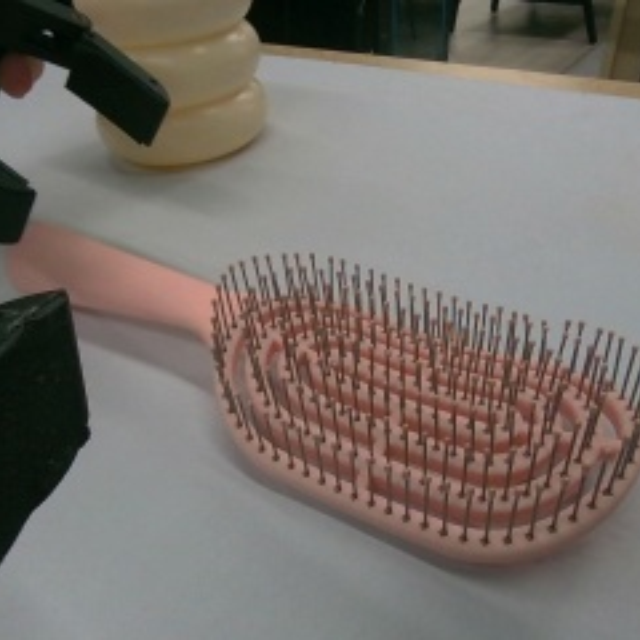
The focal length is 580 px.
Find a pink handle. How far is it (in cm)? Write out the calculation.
Pixel: (118, 284)
Endpoints: (105, 311), (121, 252)
Size in pixels = sqrt((121 - 105)**2 + (311 - 252)**2) = 61 px
Actual size ~ 2.5 cm
Depth = focal length * actual size / size in pixels = 580 * 2.5 / 61 = 23.8 cm
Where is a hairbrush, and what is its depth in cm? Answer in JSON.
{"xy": [446, 420], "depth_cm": 15.4}
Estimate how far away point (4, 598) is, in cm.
14.2
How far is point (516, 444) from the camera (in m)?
0.147
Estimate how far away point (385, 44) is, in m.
1.654
